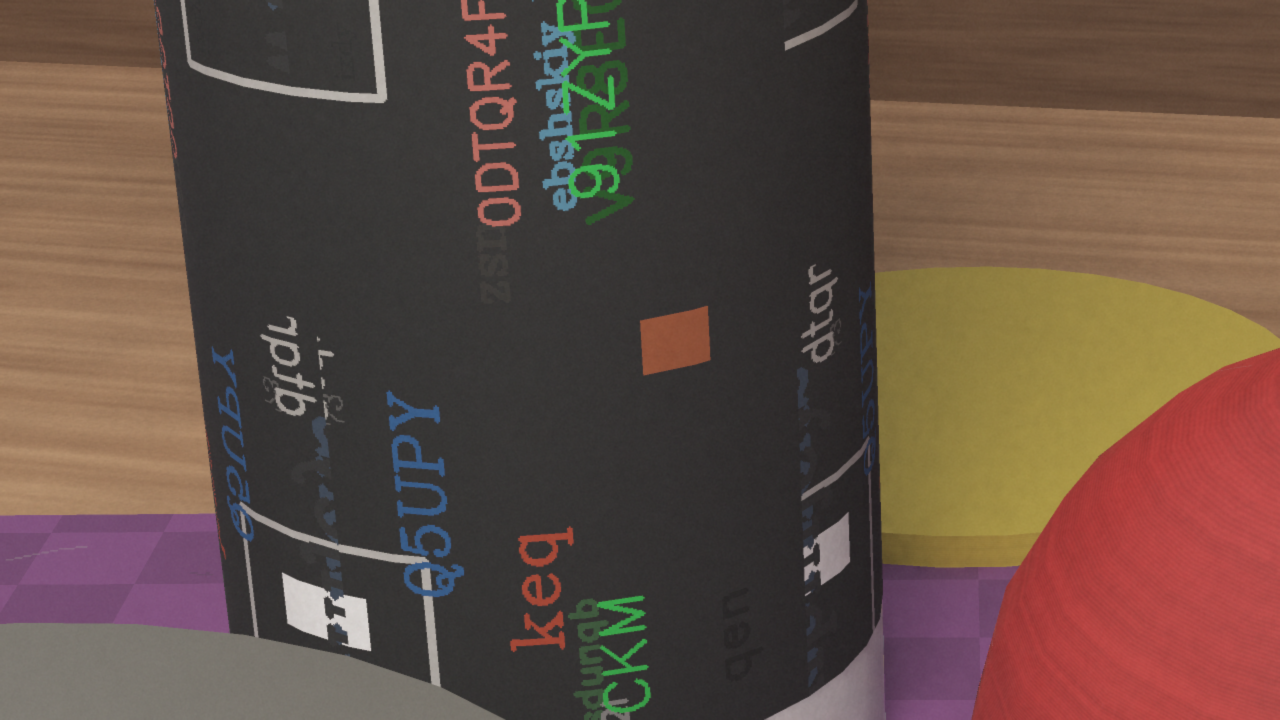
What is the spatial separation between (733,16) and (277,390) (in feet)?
0.178

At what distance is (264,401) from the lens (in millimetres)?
270

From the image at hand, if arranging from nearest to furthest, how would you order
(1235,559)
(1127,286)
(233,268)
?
(1235,559)
(233,268)
(1127,286)

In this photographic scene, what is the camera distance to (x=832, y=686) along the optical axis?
285 millimetres

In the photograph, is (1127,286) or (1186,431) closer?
(1186,431)

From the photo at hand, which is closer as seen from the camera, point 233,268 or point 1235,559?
point 1235,559

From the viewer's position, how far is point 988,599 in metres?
0.331

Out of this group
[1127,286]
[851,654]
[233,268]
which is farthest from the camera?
[1127,286]

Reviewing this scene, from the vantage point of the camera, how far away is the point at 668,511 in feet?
0.870

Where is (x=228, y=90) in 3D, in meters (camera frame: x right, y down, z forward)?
(-0.036, -0.024, 0.259)

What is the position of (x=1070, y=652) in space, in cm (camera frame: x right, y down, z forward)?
(3.0, 2.0, 20.6)

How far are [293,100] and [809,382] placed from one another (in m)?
0.055

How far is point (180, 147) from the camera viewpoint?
0.890 feet

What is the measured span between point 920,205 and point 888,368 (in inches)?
3.01

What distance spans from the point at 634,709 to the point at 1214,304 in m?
0.155

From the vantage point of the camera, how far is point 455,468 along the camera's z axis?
26.2cm

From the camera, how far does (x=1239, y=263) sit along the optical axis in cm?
42.6

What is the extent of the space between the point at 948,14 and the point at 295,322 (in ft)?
1.060

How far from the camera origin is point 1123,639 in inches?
7.92

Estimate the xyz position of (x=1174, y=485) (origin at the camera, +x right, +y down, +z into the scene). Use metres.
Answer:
(0.038, 0.009, 0.207)

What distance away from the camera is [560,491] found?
26.2 centimetres

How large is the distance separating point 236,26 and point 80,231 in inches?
8.61
